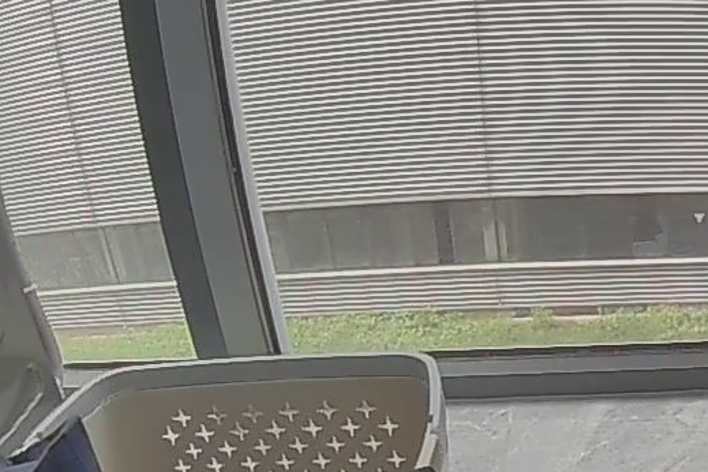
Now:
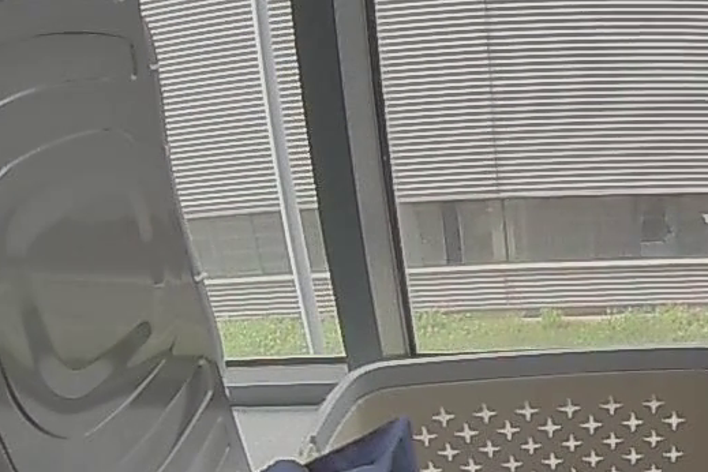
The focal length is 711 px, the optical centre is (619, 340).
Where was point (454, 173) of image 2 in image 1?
[300, 184]
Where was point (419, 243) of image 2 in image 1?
[274, 251]
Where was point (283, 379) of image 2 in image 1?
hidden
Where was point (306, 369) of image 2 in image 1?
hidden
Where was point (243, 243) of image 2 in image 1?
[118, 253]
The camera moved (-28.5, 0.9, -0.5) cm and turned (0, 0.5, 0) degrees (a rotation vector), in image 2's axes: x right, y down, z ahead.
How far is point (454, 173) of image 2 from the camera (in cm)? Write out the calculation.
Same point in image 1: (300, 184)
Lens distortion: too large to triangulate
Depth ≈ 115.2 cm
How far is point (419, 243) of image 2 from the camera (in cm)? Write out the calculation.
Same point in image 1: (274, 251)
Lens distortion: too large to triangulate
Depth ≈ 120.3 cm
